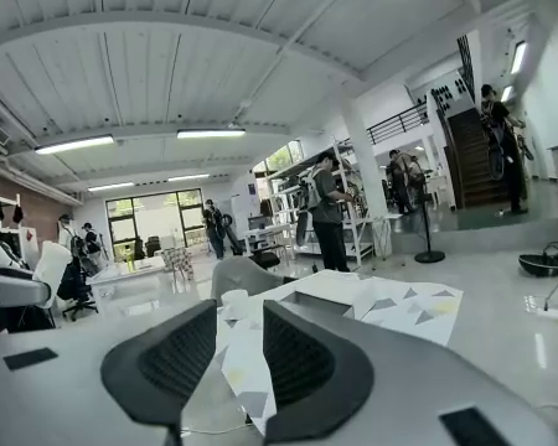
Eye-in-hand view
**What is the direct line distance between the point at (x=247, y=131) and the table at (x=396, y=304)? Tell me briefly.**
About 368 cm.

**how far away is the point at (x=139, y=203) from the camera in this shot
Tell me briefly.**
It's roughly 390 cm from the lens.

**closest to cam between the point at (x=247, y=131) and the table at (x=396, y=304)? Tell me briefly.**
The table at (x=396, y=304) is the nearer one.

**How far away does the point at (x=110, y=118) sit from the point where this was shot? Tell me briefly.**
Depth: 182 cm.

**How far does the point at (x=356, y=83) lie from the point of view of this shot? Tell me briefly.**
263 cm or so.

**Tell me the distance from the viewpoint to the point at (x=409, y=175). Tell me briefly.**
238 cm from the camera.

